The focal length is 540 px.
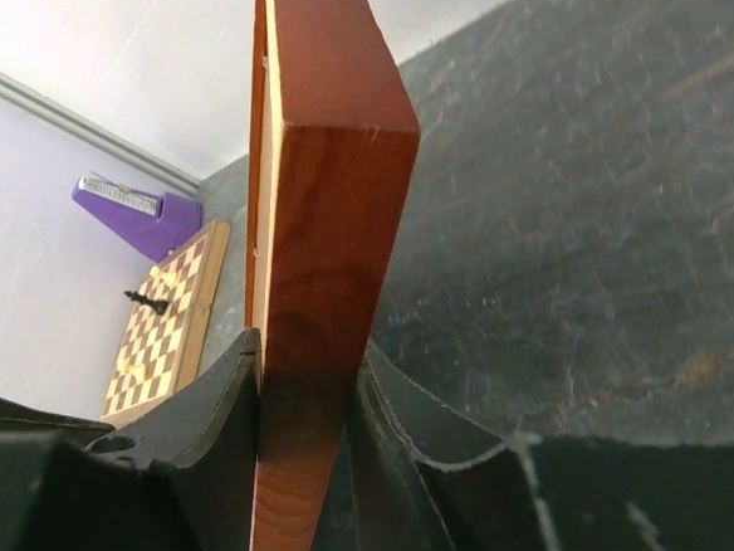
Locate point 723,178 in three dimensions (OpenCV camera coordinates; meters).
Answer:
(0.181, -0.050, 0.297)

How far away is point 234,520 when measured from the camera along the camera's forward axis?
3.30 inches

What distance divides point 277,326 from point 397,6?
1.780 feet

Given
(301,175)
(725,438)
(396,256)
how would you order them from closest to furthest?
(301,175) → (725,438) → (396,256)

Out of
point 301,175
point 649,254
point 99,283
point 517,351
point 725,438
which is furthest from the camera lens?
point 99,283

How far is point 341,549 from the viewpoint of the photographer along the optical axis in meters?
0.380

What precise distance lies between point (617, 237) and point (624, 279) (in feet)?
0.092

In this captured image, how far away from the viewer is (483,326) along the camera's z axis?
0.370m

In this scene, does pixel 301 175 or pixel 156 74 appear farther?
pixel 156 74

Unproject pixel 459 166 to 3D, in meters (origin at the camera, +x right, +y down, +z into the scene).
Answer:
(0.074, -0.089, 0.456)

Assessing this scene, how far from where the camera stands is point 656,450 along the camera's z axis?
0.035 meters

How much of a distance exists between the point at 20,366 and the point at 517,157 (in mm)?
826

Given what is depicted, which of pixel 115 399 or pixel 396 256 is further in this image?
pixel 115 399

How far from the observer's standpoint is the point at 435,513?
5.0 cm

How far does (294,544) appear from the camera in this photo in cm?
16.4

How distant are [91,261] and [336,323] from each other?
0.951 meters

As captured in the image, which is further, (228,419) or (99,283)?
(99,283)

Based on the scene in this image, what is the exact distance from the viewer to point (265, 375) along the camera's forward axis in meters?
0.109

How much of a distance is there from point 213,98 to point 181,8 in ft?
0.539

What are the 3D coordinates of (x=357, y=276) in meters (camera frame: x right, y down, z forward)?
(-0.002, 0.000, 0.093)

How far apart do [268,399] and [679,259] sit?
0.258 metres

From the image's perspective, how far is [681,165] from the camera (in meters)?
0.316

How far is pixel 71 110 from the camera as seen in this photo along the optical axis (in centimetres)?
89.2
